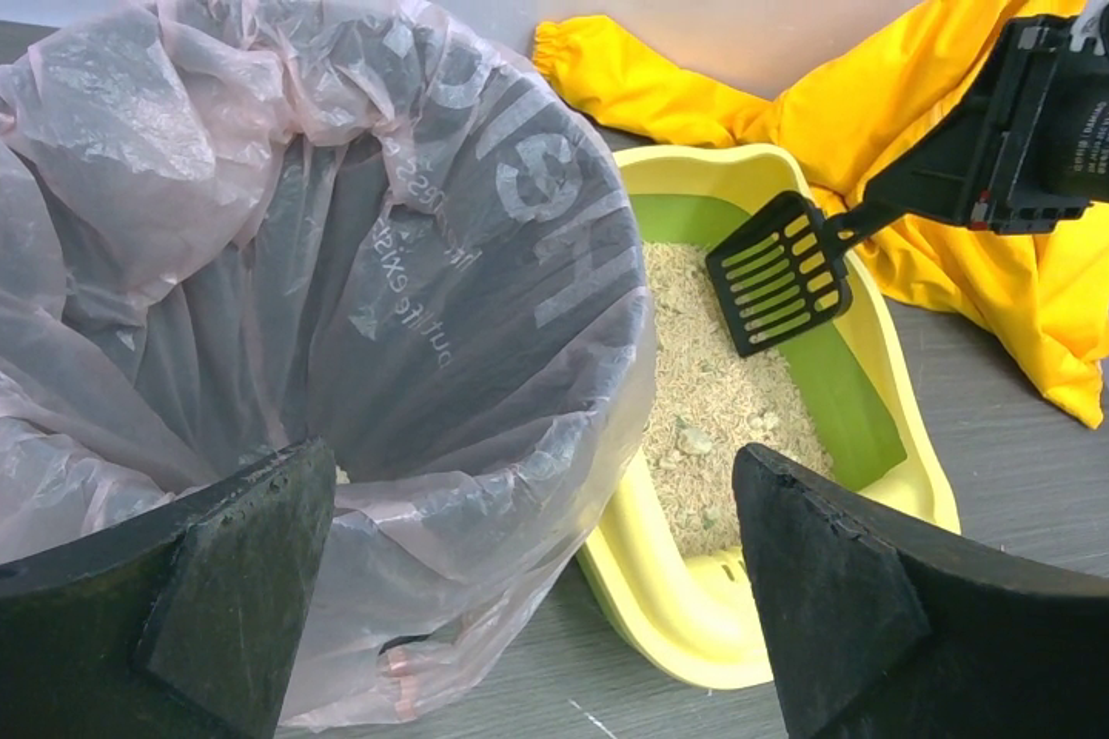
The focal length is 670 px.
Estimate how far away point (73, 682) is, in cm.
6.7
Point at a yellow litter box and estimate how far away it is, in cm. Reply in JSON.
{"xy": [676, 604], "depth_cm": 35.3}
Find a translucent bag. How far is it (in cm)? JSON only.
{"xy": [165, 324], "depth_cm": 29.1}
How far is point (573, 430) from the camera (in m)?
0.199
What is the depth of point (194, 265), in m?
0.269
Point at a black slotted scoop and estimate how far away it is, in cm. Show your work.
Pixel: (777, 268)
Opposite edges: (781, 193), (835, 317)
Apparent size = √((835 - 781)² + (317 - 193)²) = 135 px
Real size ≈ 9.8 cm
Depth = focal length × real size / apparent size = 670 × 9.8 / 135 = 48.6 cm
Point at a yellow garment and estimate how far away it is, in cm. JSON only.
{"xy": [1026, 284], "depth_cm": 62.6}
